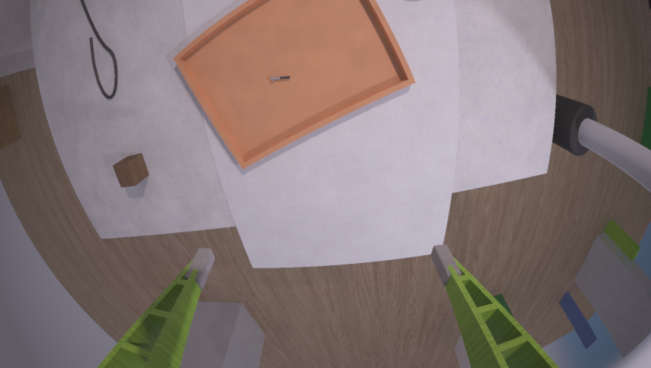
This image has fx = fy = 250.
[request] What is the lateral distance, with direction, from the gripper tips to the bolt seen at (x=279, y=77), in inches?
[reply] Roughly 1.8 inches left.
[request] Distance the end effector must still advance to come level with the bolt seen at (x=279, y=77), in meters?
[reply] Roughly 0.198 meters ahead of the tips.
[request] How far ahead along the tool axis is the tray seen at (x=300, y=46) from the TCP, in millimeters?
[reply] Looks like 203 millimeters.
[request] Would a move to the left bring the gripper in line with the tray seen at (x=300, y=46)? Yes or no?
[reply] Yes
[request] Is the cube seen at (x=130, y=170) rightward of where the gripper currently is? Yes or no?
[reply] No
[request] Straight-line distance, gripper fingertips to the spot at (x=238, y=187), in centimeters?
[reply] 24.7 centimeters from the fingertips.
